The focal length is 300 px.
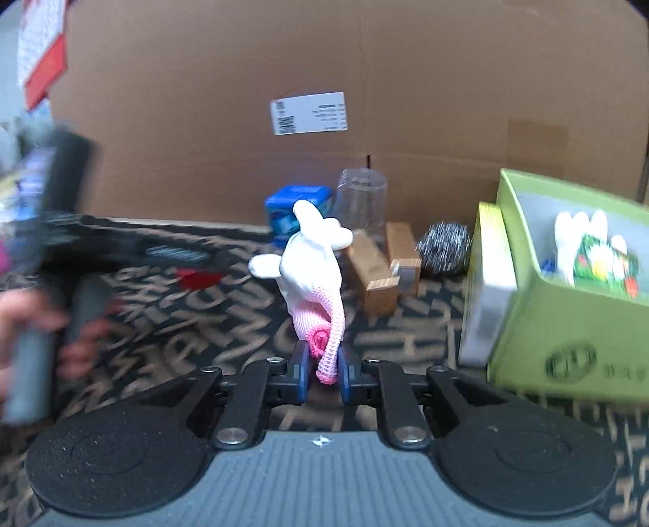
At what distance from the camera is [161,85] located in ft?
0.995

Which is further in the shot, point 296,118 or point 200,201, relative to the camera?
point 200,201

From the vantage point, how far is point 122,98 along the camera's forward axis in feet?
1.078

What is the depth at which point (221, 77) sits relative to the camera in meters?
0.281

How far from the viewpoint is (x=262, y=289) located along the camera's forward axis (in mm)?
260

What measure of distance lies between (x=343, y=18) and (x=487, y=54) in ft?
0.461

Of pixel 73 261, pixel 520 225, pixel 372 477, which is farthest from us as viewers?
pixel 520 225

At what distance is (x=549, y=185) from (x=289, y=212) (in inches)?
10.14

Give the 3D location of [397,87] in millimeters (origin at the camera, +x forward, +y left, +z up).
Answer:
(242, -72, 179)

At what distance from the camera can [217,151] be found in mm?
339

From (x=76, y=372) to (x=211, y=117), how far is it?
1.012 ft

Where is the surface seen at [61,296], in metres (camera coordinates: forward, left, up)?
(0.126, 0.149, -0.012)

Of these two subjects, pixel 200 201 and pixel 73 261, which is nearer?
pixel 73 261

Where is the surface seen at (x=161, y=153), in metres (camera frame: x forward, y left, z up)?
(0.365, 0.227, 0.174)

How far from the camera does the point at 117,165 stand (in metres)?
0.405

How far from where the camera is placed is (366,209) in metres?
0.284

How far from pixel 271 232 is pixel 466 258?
20.1 cm

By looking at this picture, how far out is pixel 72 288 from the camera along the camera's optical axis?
0.134 metres

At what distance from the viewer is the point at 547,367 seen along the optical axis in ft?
0.474

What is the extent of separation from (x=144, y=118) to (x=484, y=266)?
0.451m

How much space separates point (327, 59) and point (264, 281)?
22.6cm

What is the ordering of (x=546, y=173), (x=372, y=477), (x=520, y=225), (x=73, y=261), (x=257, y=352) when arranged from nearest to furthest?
(x=372, y=477) < (x=73, y=261) < (x=520, y=225) < (x=257, y=352) < (x=546, y=173)

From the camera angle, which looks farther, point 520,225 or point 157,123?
point 157,123
